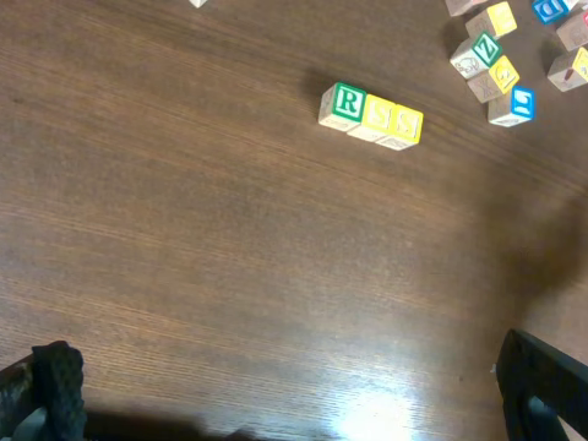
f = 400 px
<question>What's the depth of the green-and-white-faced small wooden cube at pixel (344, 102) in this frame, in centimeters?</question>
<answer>approximately 35 cm</answer>
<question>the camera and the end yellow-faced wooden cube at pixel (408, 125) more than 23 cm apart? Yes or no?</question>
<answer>yes</answer>
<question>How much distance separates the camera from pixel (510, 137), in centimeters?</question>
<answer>approximately 45 cm</answer>
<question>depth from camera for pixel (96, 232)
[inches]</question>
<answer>approximately 12 in</answer>
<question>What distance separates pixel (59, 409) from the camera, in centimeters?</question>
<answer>approximately 8 cm</answer>
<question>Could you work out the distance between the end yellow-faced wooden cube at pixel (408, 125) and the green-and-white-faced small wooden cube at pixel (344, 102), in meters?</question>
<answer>approximately 0.07 m</answer>
